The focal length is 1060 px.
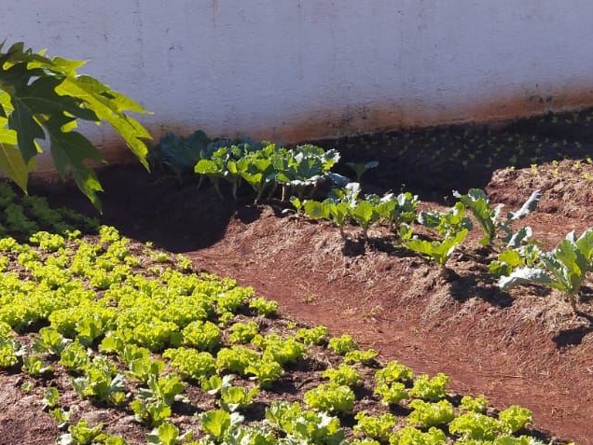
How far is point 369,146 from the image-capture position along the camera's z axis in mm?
10739

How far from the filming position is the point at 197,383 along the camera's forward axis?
5480mm

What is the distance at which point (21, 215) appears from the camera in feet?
27.1

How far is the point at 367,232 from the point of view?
7.79m

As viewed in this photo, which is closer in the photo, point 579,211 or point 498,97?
point 579,211

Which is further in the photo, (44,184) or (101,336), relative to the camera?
(44,184)

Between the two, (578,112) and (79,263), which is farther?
(578,112)

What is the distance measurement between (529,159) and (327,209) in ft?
10.3

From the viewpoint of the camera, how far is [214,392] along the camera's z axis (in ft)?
17.4

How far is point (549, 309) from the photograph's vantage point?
633cm

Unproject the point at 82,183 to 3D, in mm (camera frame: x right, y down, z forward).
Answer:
(-372, -68, 1814)

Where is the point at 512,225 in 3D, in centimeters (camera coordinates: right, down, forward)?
(164, 2, 831)

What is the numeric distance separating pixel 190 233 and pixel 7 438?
374 cm

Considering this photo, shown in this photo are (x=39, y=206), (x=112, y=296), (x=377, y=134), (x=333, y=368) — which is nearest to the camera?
(x=333, y=368)

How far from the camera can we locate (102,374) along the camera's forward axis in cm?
514

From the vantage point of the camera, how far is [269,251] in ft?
26.0

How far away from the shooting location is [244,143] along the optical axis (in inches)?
373

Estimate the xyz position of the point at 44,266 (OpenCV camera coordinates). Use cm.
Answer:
(-174, 30, 718)

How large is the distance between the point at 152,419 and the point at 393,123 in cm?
697

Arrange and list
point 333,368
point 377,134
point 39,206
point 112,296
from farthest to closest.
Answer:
1. point 377,134
2. point 39,206
3. point 112,296
4. point 333,368

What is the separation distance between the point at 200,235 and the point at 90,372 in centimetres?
338

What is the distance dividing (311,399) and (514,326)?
176 cm

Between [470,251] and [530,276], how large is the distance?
1184mm
